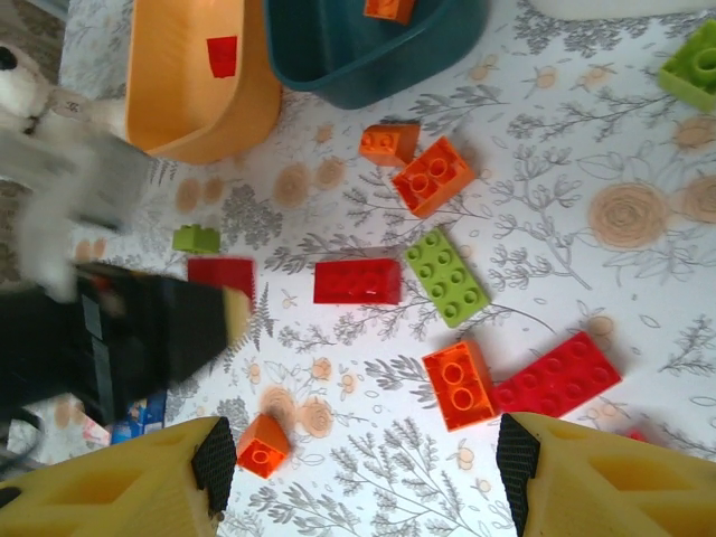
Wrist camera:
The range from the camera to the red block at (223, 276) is 25.9 centimeters.
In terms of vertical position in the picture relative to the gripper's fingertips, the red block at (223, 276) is further up.
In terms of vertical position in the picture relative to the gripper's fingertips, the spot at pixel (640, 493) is further down.
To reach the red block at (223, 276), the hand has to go left.
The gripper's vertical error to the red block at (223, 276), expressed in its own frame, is 4.3 centimeters down.
